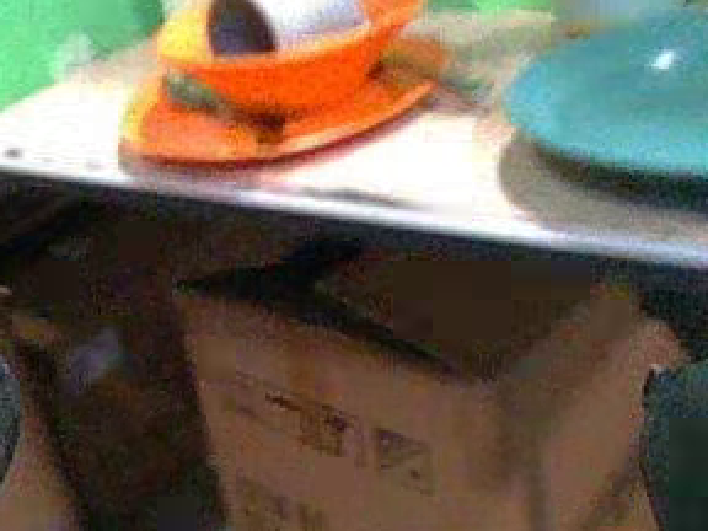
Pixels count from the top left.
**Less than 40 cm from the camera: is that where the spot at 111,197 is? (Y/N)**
N

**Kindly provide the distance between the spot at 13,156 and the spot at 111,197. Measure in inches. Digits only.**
5.1

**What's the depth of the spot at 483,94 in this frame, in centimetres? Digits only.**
62.9

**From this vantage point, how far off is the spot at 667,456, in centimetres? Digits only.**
9.7

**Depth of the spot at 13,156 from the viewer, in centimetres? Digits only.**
69.4

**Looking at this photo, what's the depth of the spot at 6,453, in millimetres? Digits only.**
97

